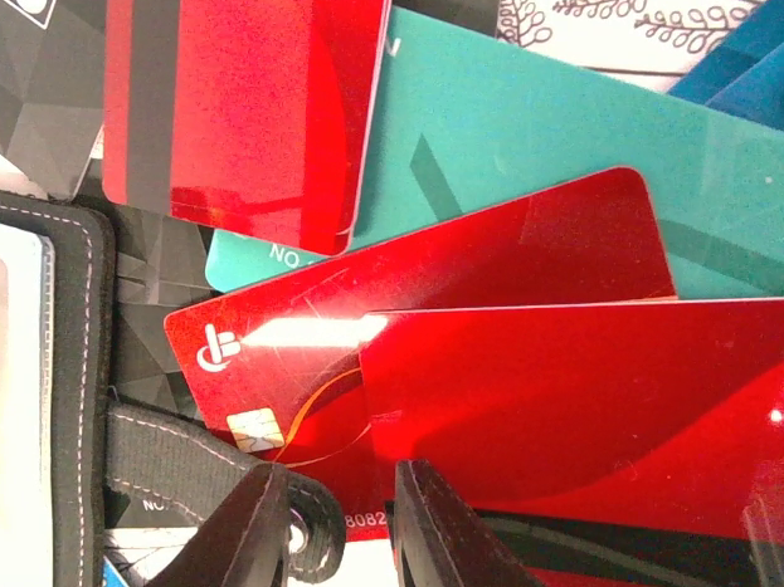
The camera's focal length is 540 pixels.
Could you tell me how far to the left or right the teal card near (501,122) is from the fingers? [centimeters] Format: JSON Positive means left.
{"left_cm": -2.1}

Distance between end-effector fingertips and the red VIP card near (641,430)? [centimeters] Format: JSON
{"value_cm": 4.8}

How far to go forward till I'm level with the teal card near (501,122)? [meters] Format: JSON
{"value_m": 0.008}

